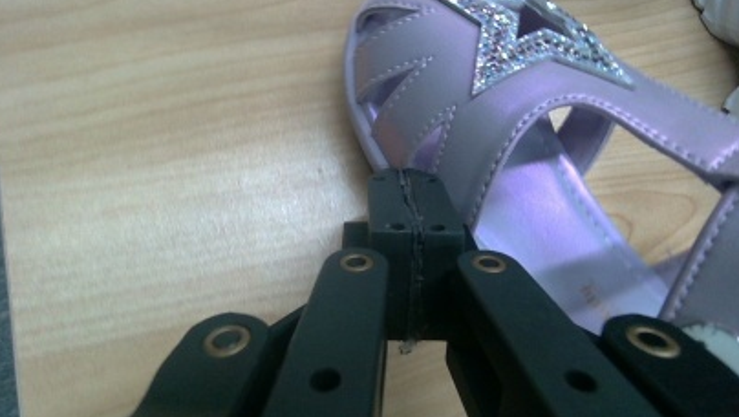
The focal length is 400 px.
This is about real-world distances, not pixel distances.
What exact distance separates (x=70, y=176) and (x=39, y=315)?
0.115 feet

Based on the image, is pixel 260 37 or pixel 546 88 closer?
pixel 546 88

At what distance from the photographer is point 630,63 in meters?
0.172

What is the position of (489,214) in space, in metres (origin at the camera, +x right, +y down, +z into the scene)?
(0.034, 0.002, 0.112)

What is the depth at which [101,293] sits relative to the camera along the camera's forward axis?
0.098 m

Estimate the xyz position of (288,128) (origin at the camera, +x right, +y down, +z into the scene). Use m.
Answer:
(-0.025, -0.025, 0.123)

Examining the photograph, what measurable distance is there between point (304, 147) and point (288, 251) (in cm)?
3.3

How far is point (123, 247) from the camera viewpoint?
0.102 meters

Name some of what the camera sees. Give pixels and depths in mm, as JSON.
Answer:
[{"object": "purple sandal", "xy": [500, 106], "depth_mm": 102}]

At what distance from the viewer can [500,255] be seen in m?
0.079

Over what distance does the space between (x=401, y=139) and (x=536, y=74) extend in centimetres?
4.0

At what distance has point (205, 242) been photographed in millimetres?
107

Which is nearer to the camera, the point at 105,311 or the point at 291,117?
the point at 105,311

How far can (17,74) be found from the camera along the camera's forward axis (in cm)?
10.9

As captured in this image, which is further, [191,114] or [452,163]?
[191,114]

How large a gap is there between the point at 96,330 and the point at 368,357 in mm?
78

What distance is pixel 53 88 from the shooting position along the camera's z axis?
0.110 meters

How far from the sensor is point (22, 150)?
0.103 meters
